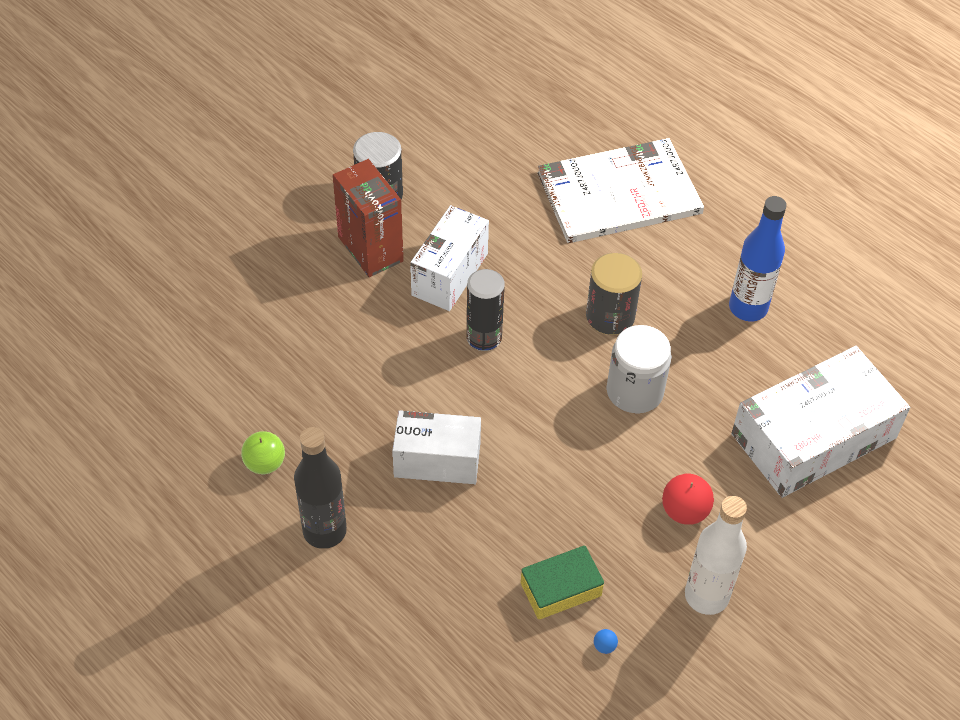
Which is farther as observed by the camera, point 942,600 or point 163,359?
point 163,359

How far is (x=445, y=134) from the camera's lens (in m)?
2.47

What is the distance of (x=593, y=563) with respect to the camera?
1.97 m

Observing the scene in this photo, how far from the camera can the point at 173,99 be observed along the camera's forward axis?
8.225ft

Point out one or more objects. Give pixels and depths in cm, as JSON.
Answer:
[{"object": "can", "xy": [613, 293], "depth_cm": 215.1}, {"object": "sponge", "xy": [562, 582], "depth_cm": 195.1}]

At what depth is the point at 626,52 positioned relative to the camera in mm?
2592

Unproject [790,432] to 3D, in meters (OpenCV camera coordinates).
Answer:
(0.423, 0.099, 2.044)

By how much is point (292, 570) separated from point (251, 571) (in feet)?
0.18

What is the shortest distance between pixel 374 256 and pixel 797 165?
0.72 metres

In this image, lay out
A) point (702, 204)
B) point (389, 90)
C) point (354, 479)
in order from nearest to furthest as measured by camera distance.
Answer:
point (354, 479) < point (702, 204) < point (389, 90)

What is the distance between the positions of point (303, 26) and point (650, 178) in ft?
2.25

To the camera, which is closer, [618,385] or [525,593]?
[525,593]

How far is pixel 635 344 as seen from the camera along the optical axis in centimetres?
208.8

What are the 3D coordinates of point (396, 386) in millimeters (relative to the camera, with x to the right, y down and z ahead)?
(-121, 38, 2175)

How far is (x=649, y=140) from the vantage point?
247.1cm

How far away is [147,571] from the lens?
2.00 meters

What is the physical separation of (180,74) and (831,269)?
1128mm

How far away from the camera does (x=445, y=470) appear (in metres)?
2.06
